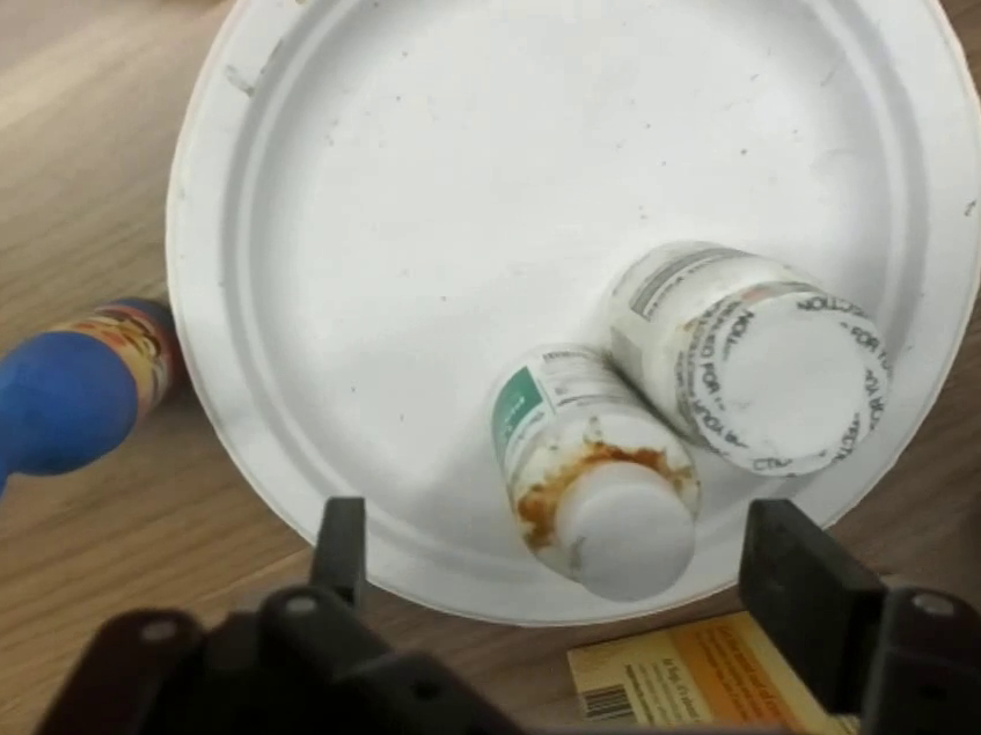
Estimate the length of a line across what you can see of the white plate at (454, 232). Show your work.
Real span: about 21.4 cm
Edge pixels: (176, 313), (971, 313)
Span in pixels = 971 - 176 = 795 px
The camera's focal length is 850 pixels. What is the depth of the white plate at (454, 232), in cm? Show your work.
Depth = focal length * real span / span in pixels = 850 * 21.4 / 795 = 22.9 cm
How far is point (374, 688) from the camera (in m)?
0.093
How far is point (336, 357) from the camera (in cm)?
25.4
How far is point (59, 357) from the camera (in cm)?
19.1
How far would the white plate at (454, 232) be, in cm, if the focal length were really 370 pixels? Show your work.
Depth = focal length * real span / span in pixels = 370 * 21.4 / 795 = 10.0 cm
